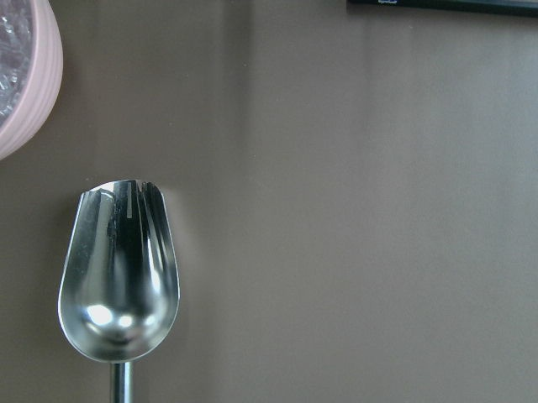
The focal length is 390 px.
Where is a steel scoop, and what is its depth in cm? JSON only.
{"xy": [118, 278], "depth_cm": 32.4}
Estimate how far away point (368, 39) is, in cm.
34.2
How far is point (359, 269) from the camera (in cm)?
34.9
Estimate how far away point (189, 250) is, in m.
0.348
